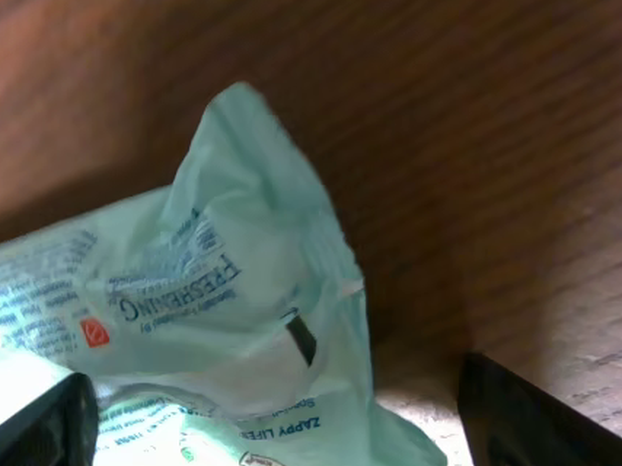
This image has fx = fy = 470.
Compare the depth of the point at [28, 440] and the point at [475, 357]; which is closer to the camera?
=> point at [28, 440]
The point at [296, 326]: less than 50 mm from camera? Reply YES or NO.
=> NO
Distance of the point at [589, 401] from camera < 50 mm? Reply YES or NO.
=> NO
